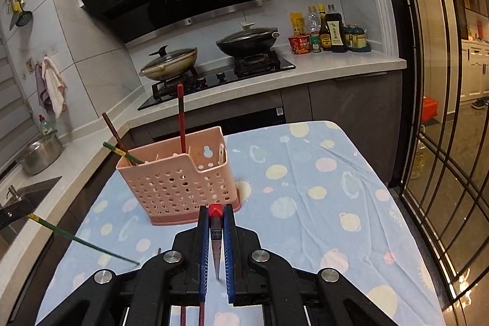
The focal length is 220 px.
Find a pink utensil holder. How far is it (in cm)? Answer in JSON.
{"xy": [174, 183], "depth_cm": 35.9}
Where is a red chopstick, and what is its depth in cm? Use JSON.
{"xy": [180, 87], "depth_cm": 28.0}
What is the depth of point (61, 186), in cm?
58.4
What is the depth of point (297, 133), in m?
0.542
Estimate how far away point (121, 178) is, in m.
0.622
